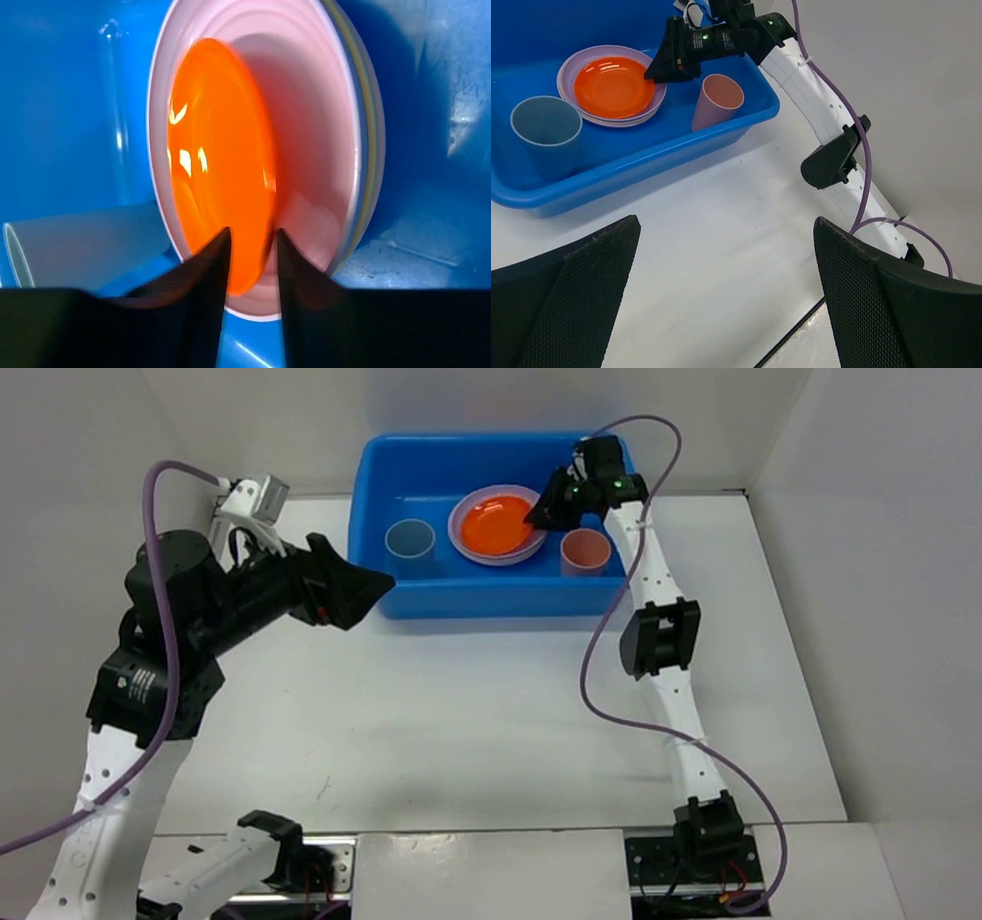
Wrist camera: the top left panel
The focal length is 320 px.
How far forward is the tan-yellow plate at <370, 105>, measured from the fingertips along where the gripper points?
1.9 centimeters

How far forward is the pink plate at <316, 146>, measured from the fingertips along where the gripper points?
3.9 centimeters

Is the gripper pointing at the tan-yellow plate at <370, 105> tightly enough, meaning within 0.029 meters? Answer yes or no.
No

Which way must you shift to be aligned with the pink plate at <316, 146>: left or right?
Right

